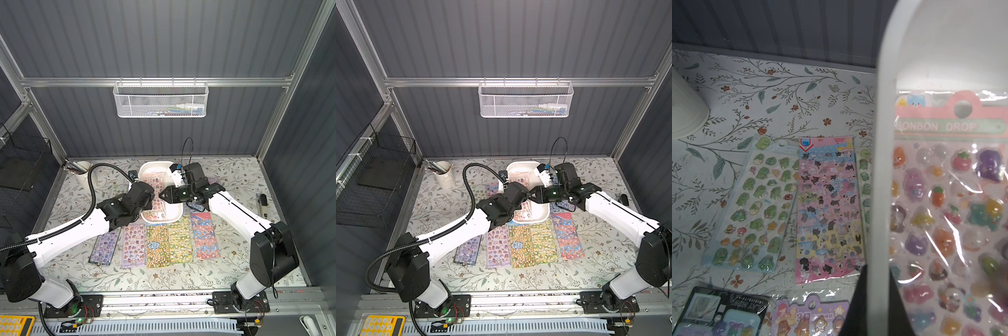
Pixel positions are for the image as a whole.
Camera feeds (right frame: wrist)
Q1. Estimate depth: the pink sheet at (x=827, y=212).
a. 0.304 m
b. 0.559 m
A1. a

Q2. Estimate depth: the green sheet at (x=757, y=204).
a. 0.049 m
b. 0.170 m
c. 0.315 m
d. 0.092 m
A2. c

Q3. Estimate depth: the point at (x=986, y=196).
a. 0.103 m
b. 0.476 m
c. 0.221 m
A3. a

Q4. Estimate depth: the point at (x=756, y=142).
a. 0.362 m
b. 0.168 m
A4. a

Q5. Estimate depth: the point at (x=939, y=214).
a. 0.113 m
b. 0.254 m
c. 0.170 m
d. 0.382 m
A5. a

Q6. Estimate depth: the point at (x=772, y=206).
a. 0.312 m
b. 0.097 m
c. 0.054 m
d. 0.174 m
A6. a

